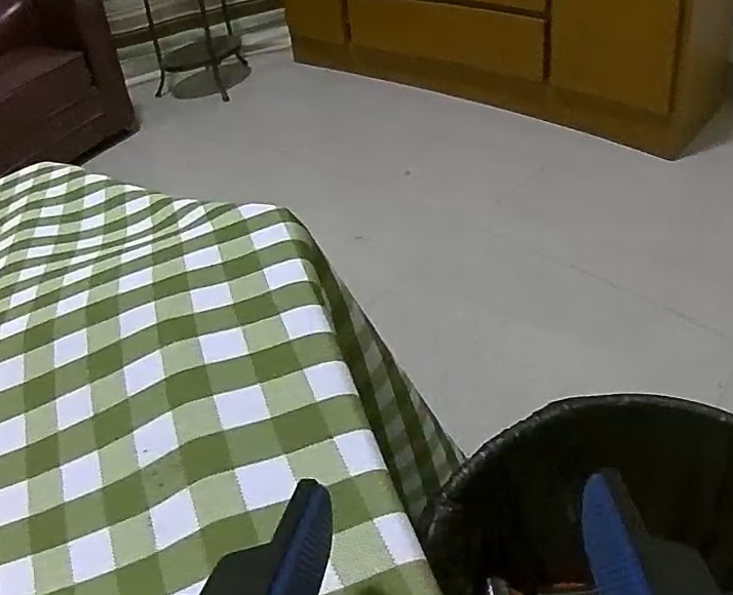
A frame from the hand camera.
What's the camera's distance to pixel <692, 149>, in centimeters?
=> 140.7 cm.
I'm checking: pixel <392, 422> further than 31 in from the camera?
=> Nope.
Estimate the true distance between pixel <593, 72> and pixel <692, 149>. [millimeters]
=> 326 mm.
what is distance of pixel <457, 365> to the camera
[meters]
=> 0.986 m.
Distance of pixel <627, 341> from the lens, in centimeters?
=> 96.9 cm.
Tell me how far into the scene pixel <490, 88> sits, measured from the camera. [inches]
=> 63.6 in.
